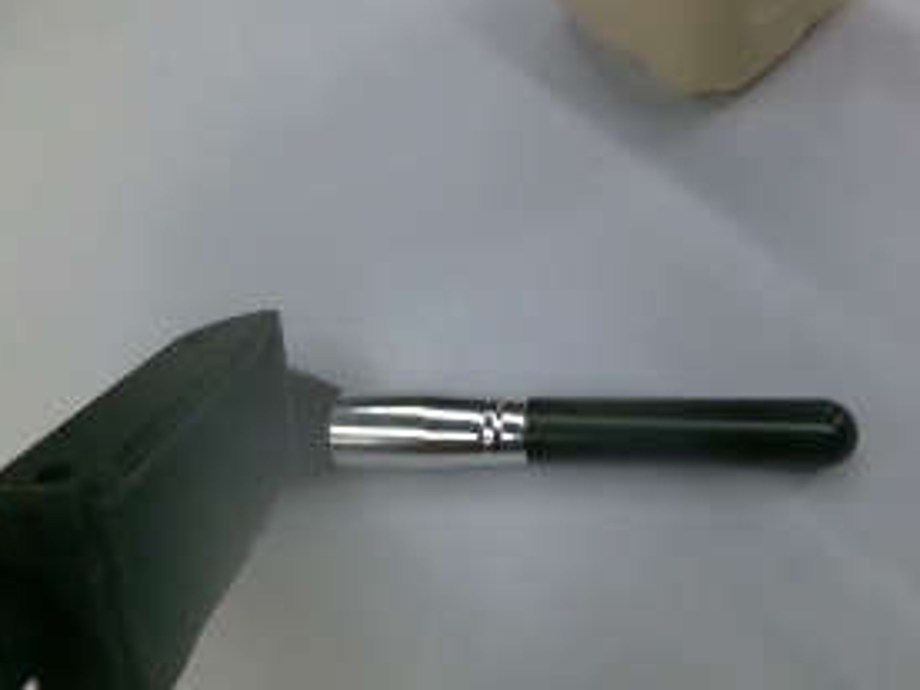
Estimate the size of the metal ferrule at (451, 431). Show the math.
Real size ~ 5.0 cm
Endpoints: (328, 431), (525, 431)
Size in pixels = 525 - 328 = 197 px
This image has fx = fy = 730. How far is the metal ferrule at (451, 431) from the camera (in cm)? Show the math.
Depth = focal length * real size / size in pixels = 730 * 5.0 / 197 = 18.5 cm
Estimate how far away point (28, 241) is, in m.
0.251
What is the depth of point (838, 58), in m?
0.227
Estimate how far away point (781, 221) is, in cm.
20.7
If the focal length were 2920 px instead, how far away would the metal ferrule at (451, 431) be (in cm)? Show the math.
Depth = focal length * real size / size in pixels = 2920 * 5.0 / 197 = 74.1 cm
